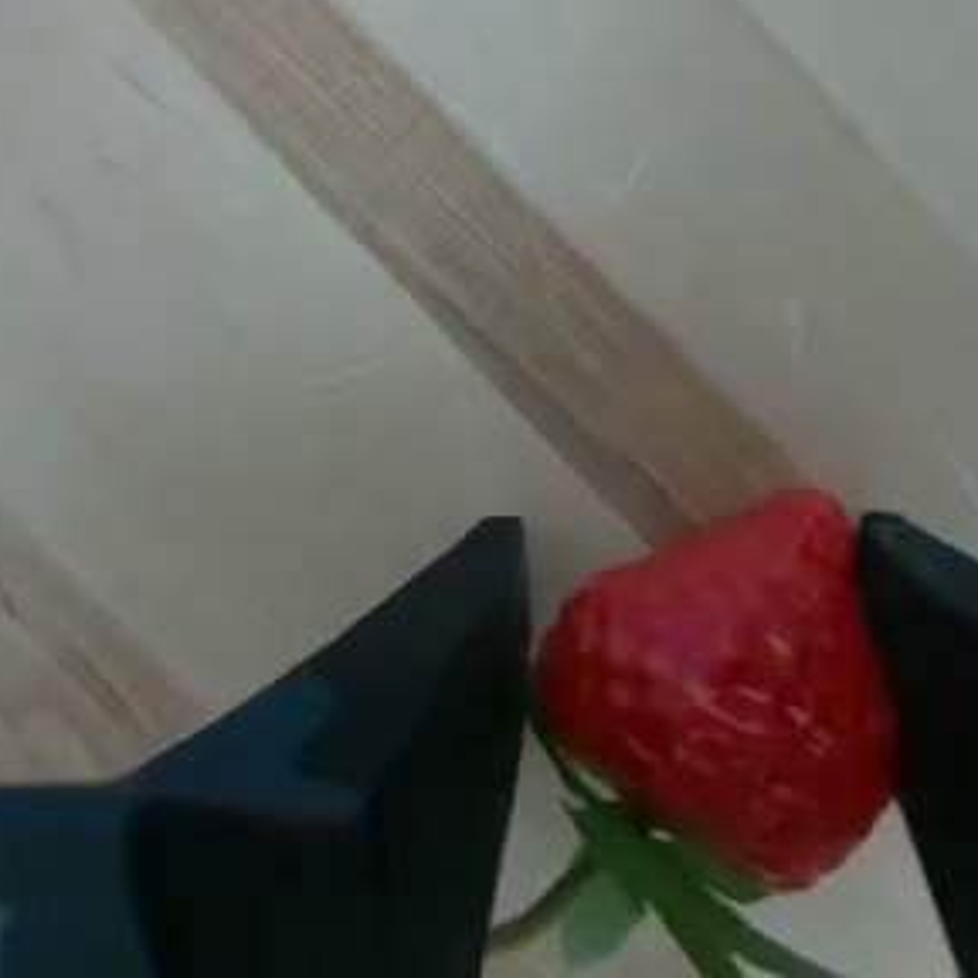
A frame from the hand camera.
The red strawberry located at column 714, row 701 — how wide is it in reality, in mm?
24 millimetres

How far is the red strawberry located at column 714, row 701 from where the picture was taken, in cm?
8.6 centimetres

